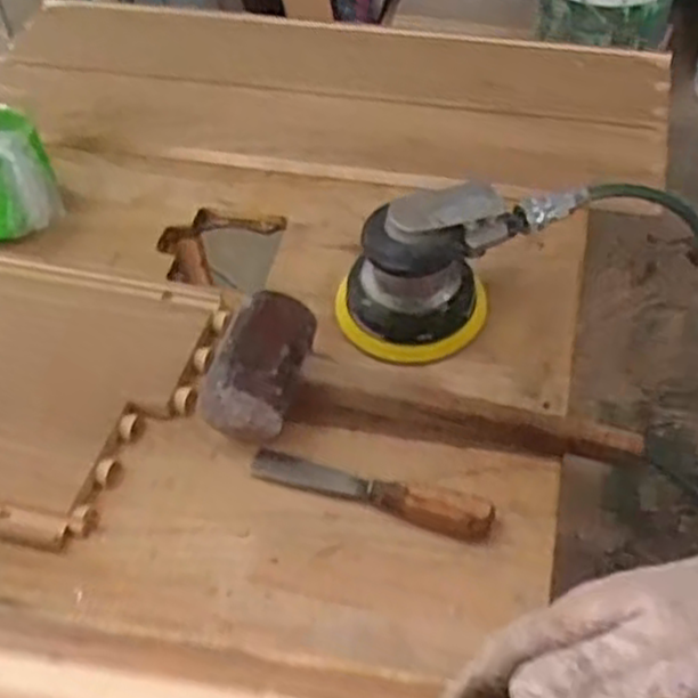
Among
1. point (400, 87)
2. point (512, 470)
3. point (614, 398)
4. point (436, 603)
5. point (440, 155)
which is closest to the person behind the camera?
point (436, 603)

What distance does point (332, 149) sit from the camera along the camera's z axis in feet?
2.805

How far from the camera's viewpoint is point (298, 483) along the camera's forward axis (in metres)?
0.623

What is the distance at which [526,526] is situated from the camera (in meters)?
0.594

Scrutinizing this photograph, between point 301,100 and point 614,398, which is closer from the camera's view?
point 301,100

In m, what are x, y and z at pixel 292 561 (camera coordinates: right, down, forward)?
(-0.037, 0.140, 0.585)

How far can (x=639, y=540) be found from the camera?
4.852ft

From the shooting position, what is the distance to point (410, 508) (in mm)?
586

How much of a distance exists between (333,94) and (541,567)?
0.552 metres

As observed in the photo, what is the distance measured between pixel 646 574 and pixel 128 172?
662 millimetres

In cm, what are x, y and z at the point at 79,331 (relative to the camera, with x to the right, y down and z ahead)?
(-21.6, -1.4, 72.0)

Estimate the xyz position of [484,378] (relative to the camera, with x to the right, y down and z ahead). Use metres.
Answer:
(0.103, 0.022, 0.671)

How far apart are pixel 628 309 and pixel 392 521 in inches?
54.24

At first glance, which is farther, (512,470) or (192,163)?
(192,163)

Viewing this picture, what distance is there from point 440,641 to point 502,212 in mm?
319

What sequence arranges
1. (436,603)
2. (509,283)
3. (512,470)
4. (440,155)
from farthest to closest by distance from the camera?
(440,155), (509,283), (512,470), (436,603)

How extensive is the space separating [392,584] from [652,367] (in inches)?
49.19

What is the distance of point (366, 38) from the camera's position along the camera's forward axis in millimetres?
962

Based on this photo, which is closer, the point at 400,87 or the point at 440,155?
the point at 440,155

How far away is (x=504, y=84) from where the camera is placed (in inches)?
36.18

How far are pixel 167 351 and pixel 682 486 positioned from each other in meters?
1.099

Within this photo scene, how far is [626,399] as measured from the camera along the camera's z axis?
161.9 centimetres

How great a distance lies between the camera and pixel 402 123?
86.2cm
